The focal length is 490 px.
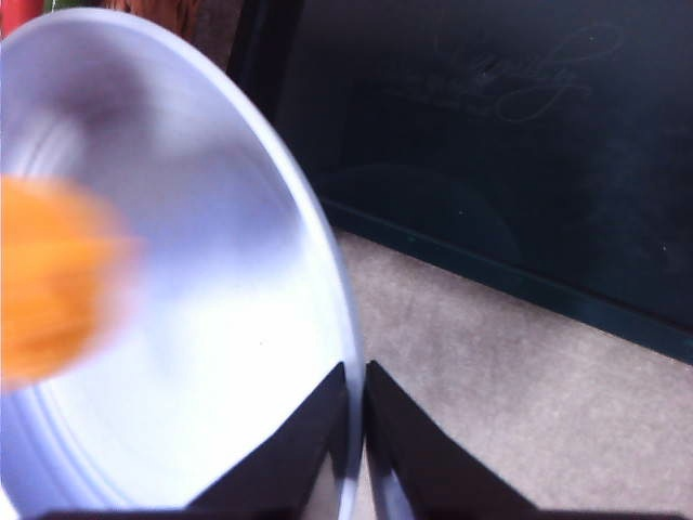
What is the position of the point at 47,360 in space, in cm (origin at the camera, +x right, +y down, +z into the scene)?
(-9.4, 3.1, 14.9)

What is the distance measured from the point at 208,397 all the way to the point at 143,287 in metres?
0.043

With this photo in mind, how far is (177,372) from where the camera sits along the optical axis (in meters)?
0.165

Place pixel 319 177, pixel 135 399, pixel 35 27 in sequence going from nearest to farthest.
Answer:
pixel 35 27 → pixel 135 399 → pixel 319 177

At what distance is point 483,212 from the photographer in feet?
0.668

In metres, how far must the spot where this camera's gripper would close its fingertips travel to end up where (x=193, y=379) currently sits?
0.068

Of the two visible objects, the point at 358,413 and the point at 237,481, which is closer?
the point at 237,481

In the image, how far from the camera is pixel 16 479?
181 mm

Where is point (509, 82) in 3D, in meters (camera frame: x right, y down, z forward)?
(0.063, -0.072, 0.200)

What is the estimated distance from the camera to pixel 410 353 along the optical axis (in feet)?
0.728

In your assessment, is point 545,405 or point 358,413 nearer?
point 358,413

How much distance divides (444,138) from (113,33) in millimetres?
132

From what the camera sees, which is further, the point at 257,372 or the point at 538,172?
the point at 538,172

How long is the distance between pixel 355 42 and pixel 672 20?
5.08 inches

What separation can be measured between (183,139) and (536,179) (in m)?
0.132

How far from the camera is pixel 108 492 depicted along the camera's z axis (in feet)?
0.593

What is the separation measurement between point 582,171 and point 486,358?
8.3 cm

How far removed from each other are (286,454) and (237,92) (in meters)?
0.079

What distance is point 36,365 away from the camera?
0.483 ft

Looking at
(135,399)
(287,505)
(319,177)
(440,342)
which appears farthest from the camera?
(319,177)

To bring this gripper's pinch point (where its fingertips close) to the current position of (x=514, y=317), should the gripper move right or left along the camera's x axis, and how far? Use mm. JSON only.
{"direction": "right", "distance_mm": 65}

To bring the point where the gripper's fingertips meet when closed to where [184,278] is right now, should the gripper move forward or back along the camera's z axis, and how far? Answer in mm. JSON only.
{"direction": "forward", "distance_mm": 36}

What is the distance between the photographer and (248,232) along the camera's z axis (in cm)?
14.6

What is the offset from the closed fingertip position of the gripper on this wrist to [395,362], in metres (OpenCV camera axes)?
(0.018, 0.018, 0.102)

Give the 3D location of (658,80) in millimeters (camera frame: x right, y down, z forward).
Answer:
(109, -64, 175)

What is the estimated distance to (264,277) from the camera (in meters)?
0.145

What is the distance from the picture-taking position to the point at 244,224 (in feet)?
0.478
